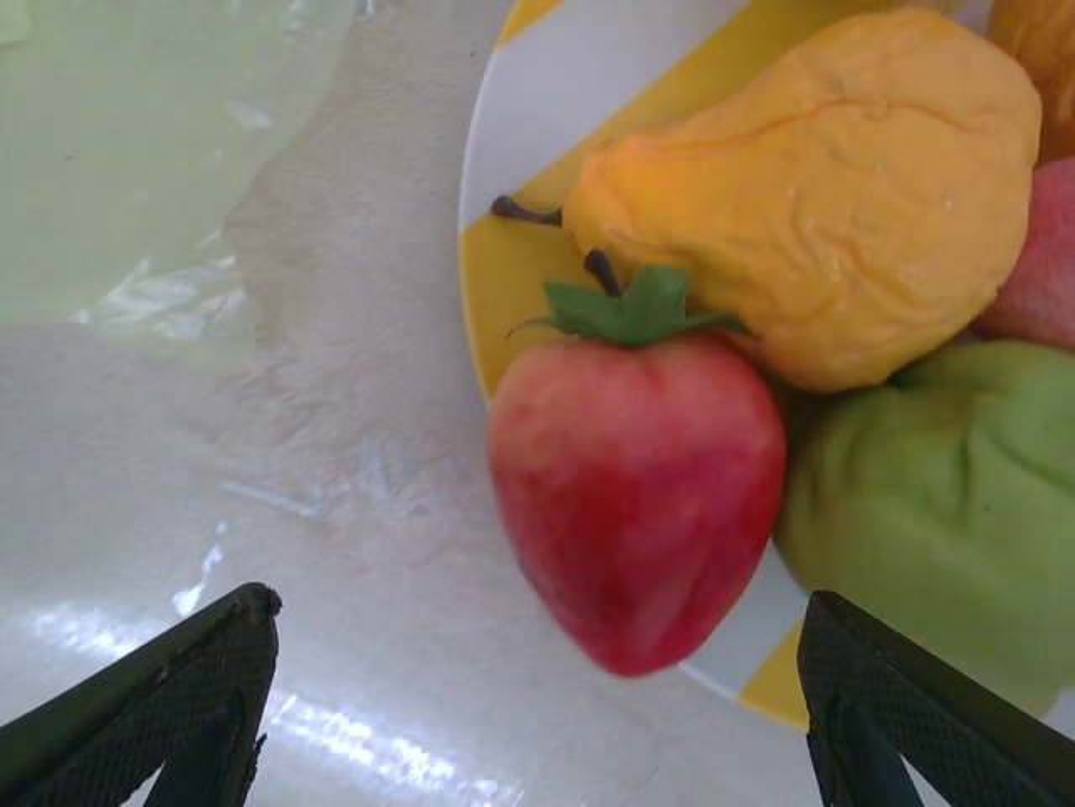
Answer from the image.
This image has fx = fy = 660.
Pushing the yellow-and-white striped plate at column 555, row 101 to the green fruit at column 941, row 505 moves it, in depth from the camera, closer
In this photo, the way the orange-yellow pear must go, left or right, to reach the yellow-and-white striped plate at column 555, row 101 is left.
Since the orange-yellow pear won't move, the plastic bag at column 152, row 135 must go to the right in the image to meet it.
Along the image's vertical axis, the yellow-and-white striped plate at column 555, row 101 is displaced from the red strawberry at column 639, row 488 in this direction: up.
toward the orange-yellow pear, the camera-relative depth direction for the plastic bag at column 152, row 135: closer
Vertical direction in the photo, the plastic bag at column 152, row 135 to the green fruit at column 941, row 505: down.
